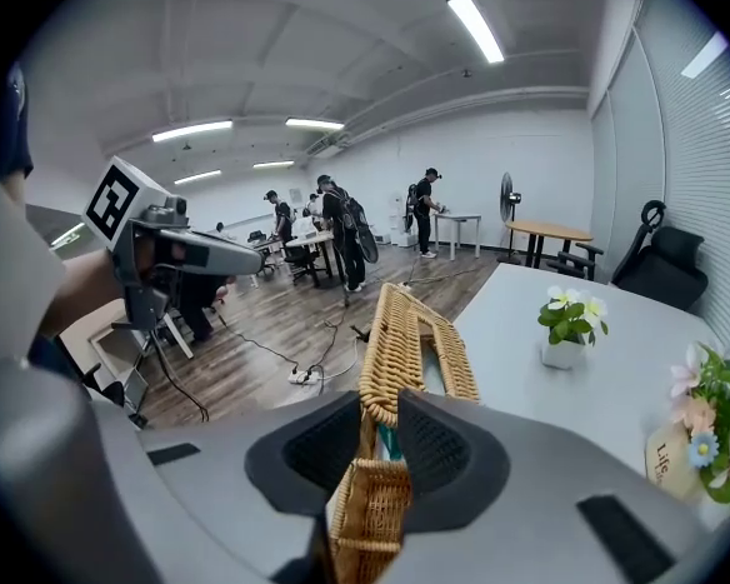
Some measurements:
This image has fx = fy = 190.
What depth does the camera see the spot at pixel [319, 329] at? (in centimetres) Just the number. 189.6
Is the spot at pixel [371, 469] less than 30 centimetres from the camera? yes
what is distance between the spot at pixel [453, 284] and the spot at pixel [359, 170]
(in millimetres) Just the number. 4232
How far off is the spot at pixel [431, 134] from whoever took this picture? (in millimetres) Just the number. 3079
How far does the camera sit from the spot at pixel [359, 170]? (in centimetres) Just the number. 468.9
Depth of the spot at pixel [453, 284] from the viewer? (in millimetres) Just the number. 2257
